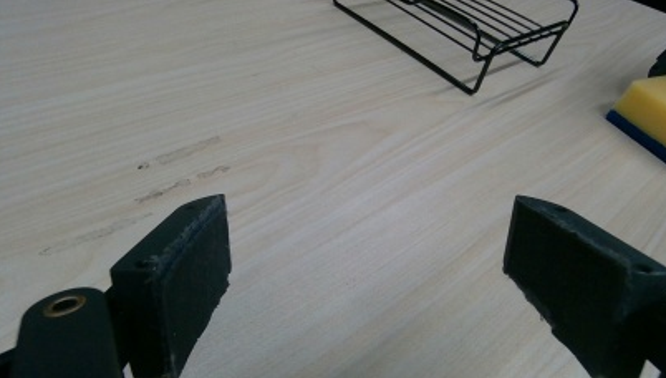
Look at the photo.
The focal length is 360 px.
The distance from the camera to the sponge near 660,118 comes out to 26.2 cm.
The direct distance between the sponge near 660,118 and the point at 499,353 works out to 23.2 cm.
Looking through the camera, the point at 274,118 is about 25.3 cm away.
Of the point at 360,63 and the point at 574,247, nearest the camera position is the point at 574,247.
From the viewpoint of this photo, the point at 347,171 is 22.7 cm away.
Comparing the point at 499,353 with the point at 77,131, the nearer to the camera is the point at 499,353.
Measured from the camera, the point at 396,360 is 15.5 cm away.
